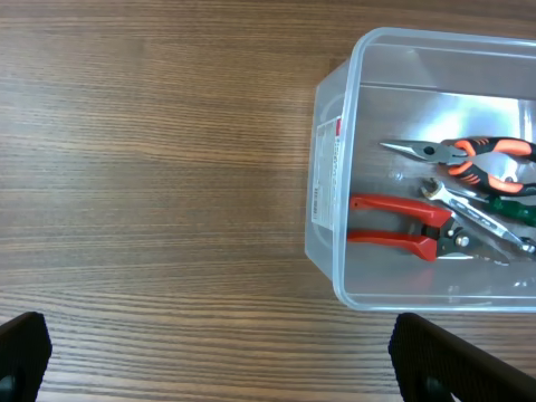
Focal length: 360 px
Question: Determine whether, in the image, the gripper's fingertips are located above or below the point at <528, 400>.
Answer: above

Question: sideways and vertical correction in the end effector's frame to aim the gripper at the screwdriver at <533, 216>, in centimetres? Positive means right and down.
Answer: (29.7, 9.2)

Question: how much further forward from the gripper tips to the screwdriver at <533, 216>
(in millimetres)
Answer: 232

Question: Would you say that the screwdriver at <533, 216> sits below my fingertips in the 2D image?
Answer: no

